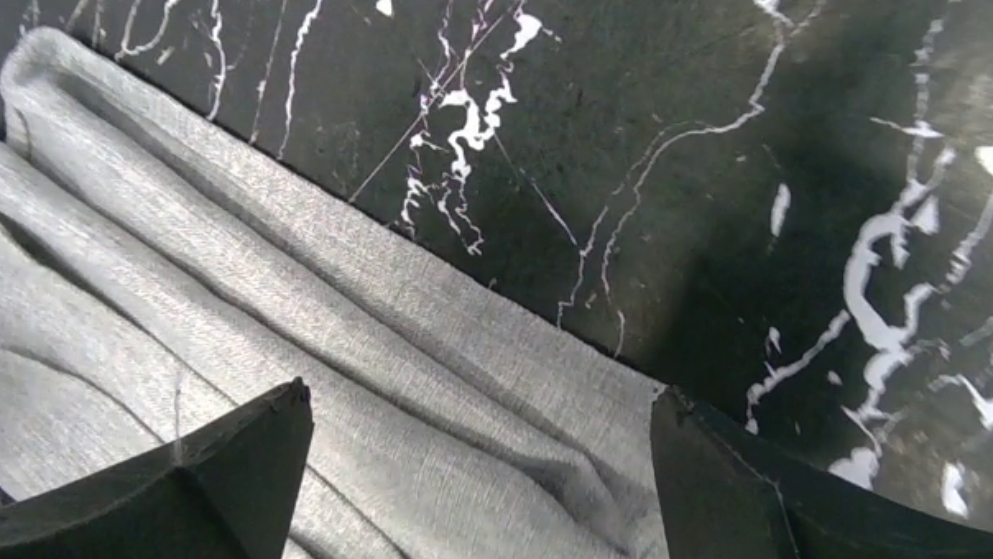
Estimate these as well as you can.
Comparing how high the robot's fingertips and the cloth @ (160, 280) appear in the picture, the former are lower.
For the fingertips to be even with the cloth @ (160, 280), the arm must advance 2 in.
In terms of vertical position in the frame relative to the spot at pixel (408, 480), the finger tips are further up.
